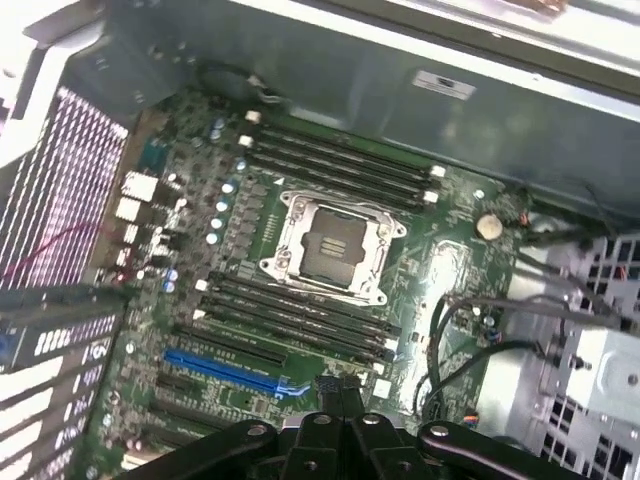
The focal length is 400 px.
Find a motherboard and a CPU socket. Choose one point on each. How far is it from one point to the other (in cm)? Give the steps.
Motherboard: at (298, 255), depth ≈ 30.3 cm
CPU socket: at (334, 242), depth ≈ 30.9 cm
Offset in the image plane ≈ 3.0 cm
Depth offset = 30.9 − 30.3 = 0.6 cm
Distance = √(offset in the image plane² + depth offset²) = √(3.0² + 0.6²) = 3.1 cm
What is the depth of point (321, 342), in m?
0.306
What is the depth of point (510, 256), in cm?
31.2
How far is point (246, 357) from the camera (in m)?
0.306
